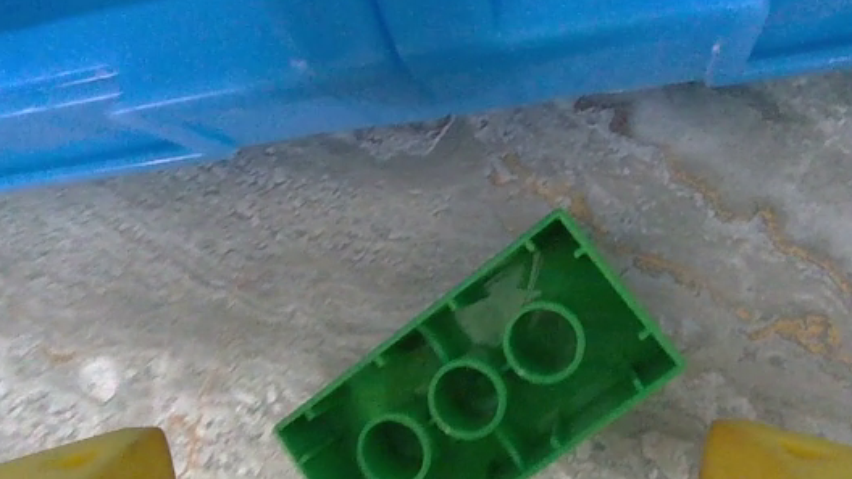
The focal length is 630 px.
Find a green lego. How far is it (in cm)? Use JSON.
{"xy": [538, 350], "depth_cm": 10.9}
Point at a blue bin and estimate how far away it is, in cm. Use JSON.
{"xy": [344, 15], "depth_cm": 6.9}
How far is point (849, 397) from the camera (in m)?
0.11
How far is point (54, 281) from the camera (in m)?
0.15
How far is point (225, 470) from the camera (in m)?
0.14
